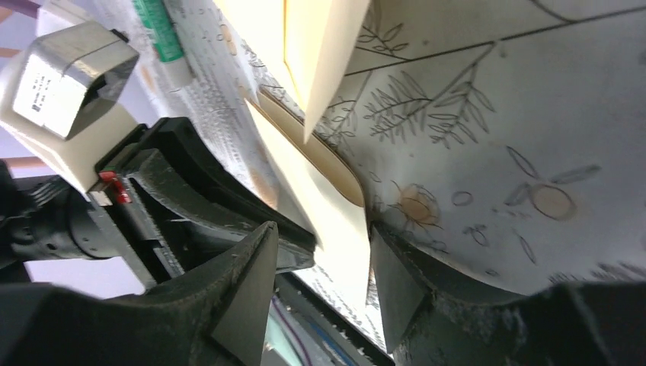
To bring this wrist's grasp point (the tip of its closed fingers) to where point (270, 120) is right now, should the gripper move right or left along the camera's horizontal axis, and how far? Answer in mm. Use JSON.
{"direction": "left", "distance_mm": 31}

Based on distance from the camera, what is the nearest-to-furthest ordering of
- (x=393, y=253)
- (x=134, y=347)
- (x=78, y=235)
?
(x=134, y=347)
(x=393, y=253)
(x=78, y=235)

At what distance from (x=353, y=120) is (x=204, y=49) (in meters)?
0.15

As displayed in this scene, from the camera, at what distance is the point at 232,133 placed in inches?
10.50

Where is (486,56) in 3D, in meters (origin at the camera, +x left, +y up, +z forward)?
(-0.035, 0.028, 0.071)

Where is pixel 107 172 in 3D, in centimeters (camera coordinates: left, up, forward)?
(10.8, 0.7, 16.1)

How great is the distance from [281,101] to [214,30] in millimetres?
67

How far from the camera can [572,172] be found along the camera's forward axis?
0.226ft

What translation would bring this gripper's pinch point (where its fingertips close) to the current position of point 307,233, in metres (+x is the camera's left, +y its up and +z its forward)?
(0.012, -0.014, 0.078)

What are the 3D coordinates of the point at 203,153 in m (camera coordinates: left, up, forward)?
(0.076, 0.021, 0.205)

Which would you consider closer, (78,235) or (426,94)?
(426,94)

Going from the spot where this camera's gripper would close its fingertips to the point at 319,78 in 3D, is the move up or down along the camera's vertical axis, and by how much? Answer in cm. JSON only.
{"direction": "up", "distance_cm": 5.6}

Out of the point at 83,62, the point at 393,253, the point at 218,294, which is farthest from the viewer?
the point at 83,62

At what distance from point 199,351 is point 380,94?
0.277ft

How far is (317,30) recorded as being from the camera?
0.363ft

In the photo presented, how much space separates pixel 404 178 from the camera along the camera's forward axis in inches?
4.59

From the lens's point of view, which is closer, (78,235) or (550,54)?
(550,54)

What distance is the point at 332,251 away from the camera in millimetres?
216

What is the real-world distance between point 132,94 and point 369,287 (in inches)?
27.01

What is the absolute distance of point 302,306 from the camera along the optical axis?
409 millimetres

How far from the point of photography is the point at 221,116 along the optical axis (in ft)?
0.88

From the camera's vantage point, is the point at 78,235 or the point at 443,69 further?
the point at 78,235

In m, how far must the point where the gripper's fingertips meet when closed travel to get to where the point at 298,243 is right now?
0.07

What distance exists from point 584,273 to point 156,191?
17.1cm

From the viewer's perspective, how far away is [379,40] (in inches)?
3.65

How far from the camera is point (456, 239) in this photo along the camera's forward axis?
0.11 metres

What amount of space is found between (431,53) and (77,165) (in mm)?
164
